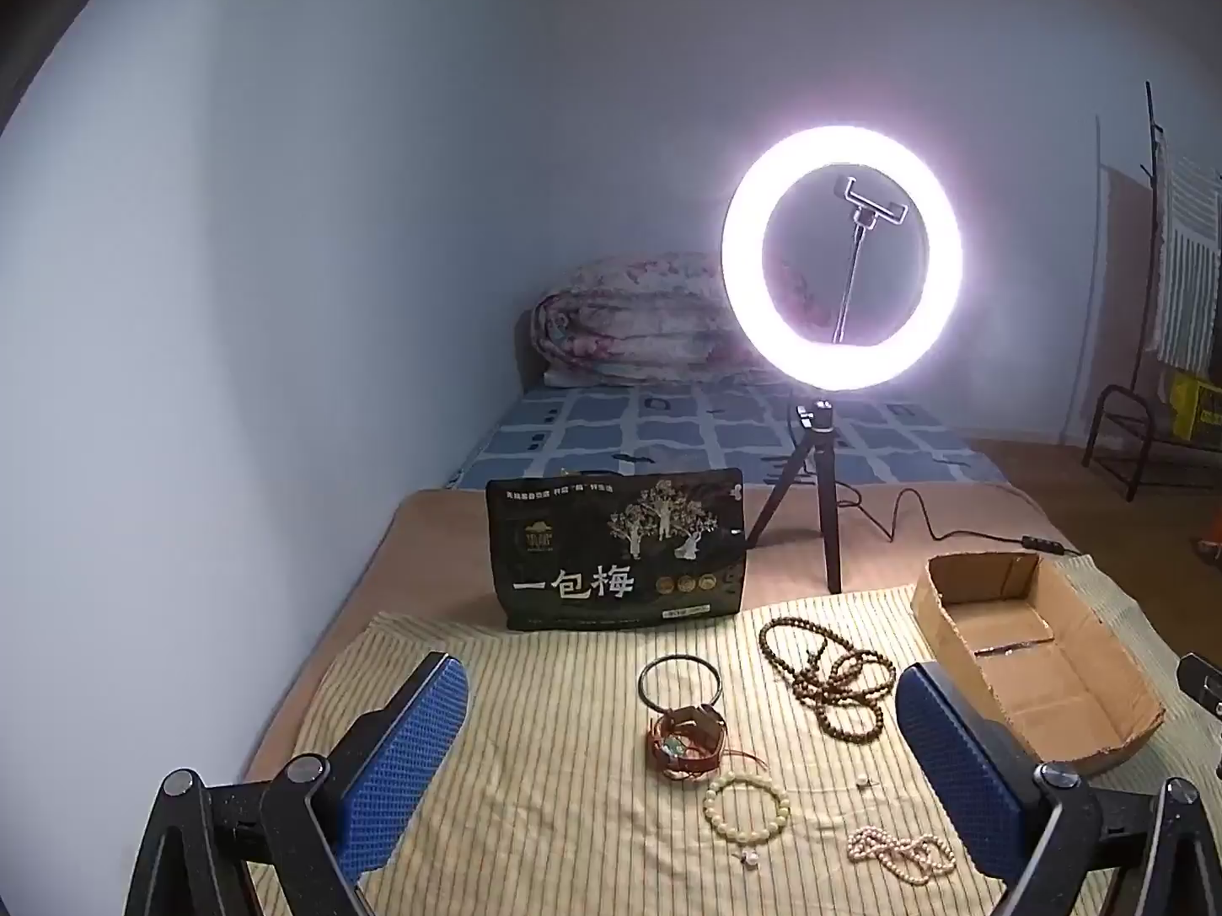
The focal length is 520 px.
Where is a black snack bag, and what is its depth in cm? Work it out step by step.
Location: (606, 549)
Edges: (491, 556), (743, 546)
Size in the image = √((743 − 491)² + (556 − 546)²) = 252 px
True size ≈ 23.4 cm
Depth = focal length × true size ÷ size in the image = 520 × 23.4 ÷ 252 = 48.3 cm
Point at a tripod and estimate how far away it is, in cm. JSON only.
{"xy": [817, 416], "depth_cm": 51.5}
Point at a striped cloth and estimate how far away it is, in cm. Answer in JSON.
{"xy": [549, 873], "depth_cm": 27.6}
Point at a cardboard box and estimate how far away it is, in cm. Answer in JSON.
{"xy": [1027, 652], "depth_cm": 42.8}
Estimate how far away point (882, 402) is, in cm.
122.7
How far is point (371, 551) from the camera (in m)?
0.586
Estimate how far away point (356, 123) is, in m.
0.408
